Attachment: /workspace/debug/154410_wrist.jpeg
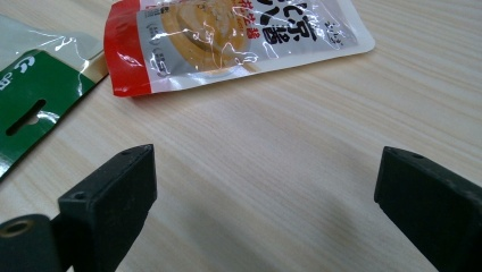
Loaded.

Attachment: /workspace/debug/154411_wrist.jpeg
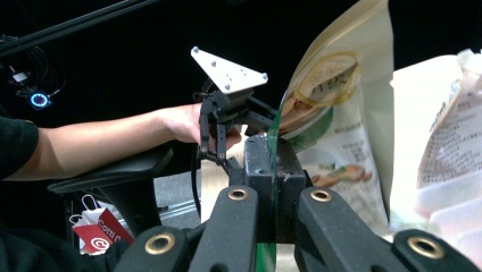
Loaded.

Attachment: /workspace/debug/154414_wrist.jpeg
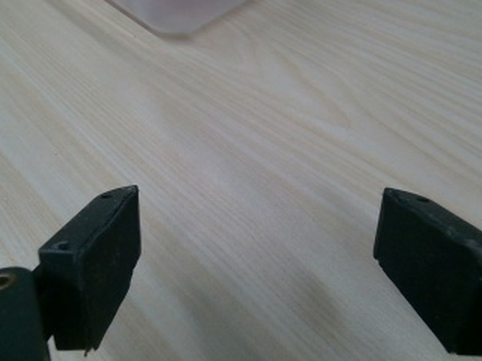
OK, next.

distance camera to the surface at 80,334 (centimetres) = 6.4
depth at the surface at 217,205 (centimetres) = 14.2
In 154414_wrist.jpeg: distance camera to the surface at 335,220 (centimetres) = 14.2
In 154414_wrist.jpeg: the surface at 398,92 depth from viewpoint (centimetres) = 18.7
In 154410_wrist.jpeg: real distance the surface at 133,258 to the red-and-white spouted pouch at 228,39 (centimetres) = 12.5
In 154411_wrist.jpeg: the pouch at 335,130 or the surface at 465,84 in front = pouch at 335,130
